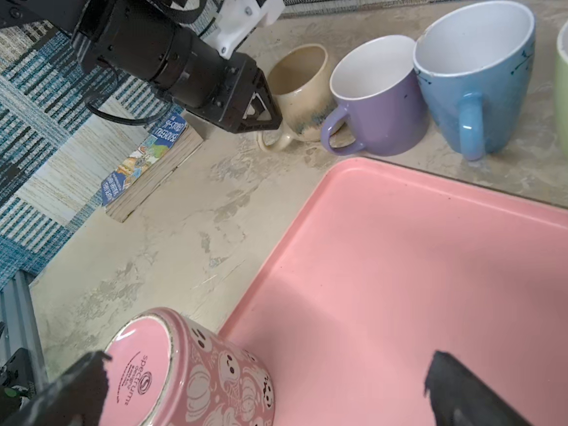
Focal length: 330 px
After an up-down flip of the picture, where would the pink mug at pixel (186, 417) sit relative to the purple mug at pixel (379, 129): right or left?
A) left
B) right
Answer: A)
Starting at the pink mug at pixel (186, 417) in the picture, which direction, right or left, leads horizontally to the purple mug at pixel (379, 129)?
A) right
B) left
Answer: A)
